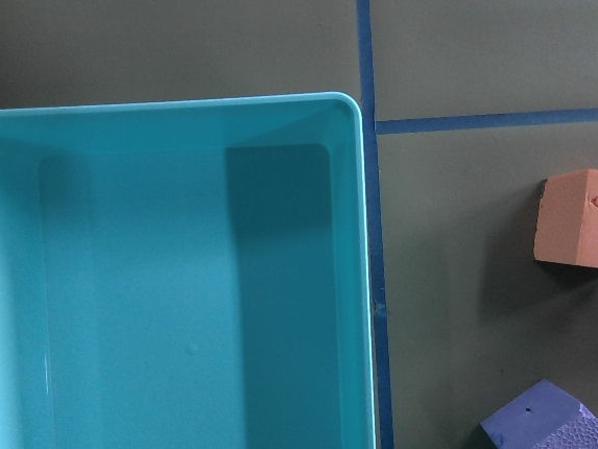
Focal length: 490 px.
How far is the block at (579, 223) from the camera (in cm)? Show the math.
Physical size ≈ 6.2 cm
Opposite edges: (579, 171), (579, 264)
Size in pixels = 264 - 171 = 93 px
Depth = focal length · physical size / size in pixels = 490 · 6.2 / 93 = 32.7 cm
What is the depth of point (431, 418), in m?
0.37
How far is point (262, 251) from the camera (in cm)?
37.0
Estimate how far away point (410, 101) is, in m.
0.37
